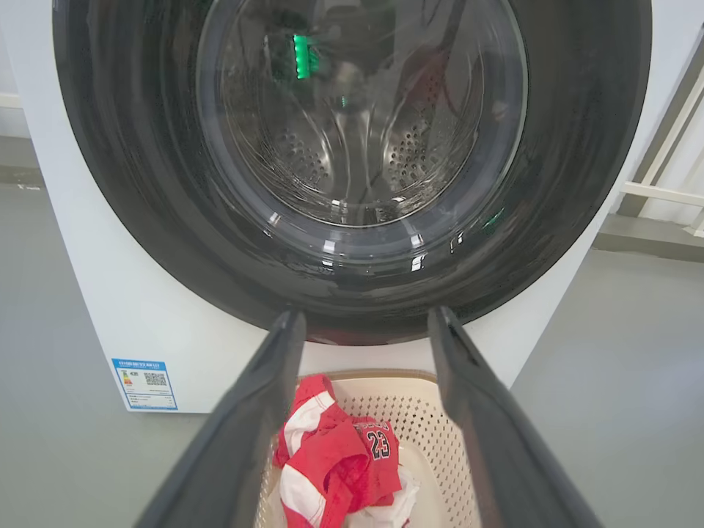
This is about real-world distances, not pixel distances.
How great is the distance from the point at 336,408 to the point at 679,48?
509mm

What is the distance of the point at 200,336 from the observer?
44.3 cm

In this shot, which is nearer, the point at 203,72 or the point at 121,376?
the point at 203,72

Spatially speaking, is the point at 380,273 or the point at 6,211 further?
the point at 6,211

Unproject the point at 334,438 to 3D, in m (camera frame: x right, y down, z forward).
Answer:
(-0.017, 0.181, 0.377)

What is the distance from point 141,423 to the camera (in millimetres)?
532

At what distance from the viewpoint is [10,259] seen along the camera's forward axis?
763mm

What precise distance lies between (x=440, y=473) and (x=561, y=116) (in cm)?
46.2

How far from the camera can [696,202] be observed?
40.92 inches

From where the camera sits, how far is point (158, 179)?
1.013ft

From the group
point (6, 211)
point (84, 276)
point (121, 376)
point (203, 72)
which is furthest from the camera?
point (6, 211)

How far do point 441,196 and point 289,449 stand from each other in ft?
1.121

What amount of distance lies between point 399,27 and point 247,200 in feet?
0.683

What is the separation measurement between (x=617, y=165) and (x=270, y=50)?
0.323m

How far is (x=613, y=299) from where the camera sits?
0.942 m

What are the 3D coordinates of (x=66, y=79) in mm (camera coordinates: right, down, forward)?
(-198, -128, 250)

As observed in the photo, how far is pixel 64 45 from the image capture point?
231mm

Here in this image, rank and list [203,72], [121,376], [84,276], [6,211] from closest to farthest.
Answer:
[203,72], [84,276], [121,376], [6,211]

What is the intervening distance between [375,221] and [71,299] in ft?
2.122

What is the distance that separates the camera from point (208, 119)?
317mm

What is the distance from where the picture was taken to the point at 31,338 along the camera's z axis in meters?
0.621

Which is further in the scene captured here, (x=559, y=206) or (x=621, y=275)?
(x=621, y=275)

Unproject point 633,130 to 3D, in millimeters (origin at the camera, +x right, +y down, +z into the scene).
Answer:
(246, -117, 287)
